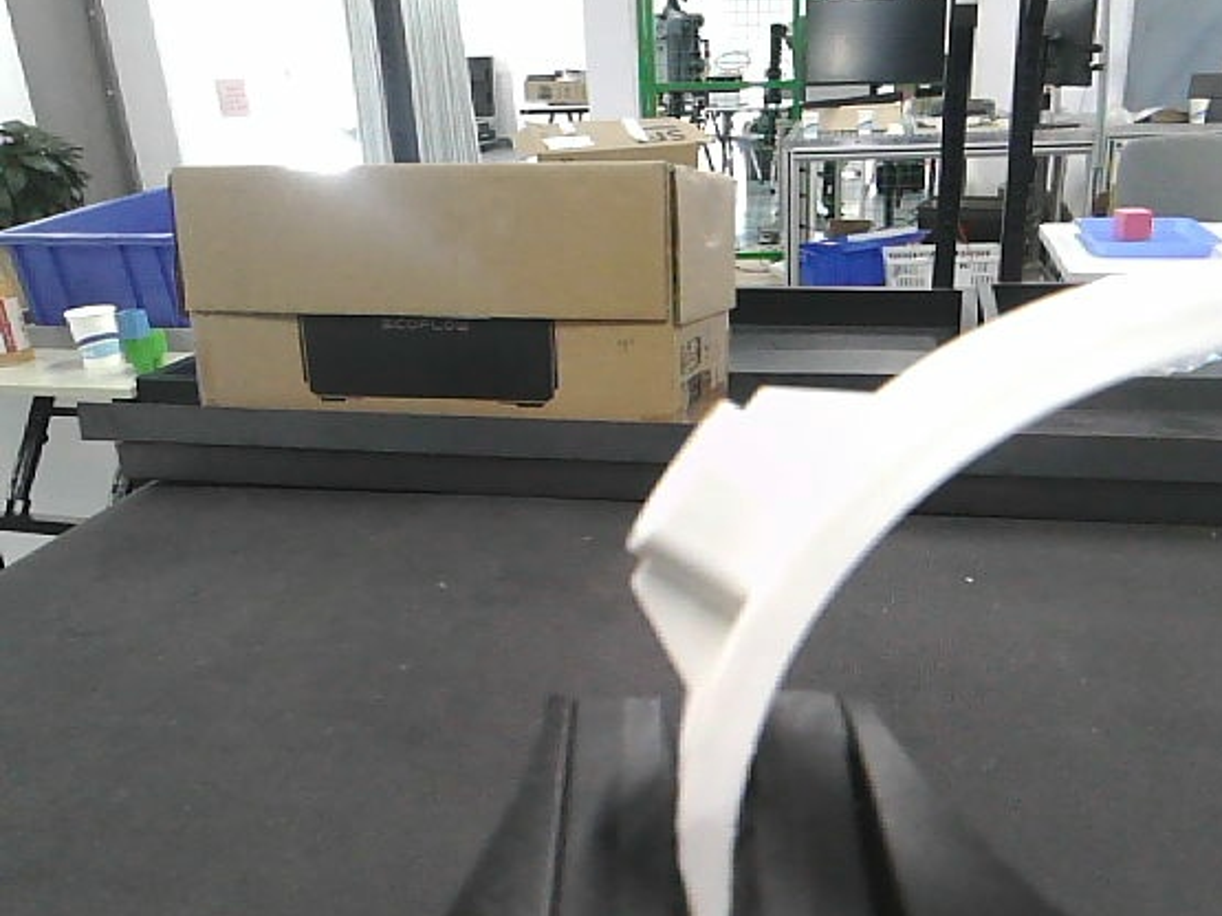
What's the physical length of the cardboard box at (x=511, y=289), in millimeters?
497
